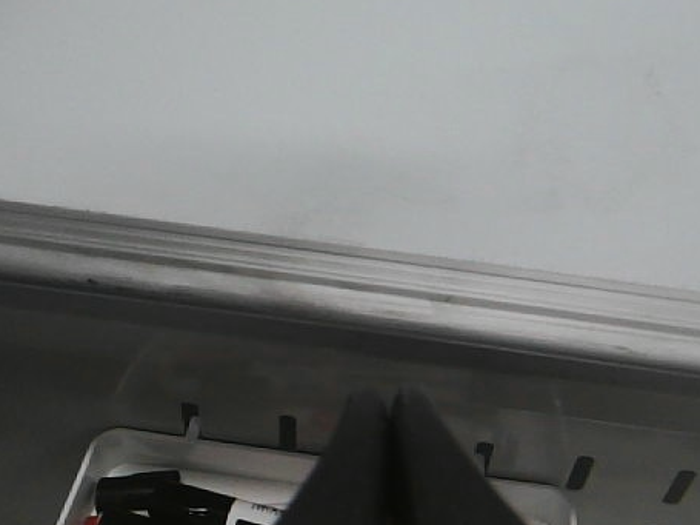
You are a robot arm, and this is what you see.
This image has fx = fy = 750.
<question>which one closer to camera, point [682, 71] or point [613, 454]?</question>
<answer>It looks like point [682, 71] is nearer.</answer>
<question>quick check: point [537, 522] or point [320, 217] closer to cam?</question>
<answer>Point [320, 217] is in front.</answer>
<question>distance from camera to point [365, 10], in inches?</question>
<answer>I'd estimate 7.7 in.</answer>
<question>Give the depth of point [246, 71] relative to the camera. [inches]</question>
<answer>It's about 7.8 in away.</answer>
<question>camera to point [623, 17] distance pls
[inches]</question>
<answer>That's 7.4 in.</answer>
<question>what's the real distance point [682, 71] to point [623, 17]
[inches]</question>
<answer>Best guess: 0.8 in.</answer>
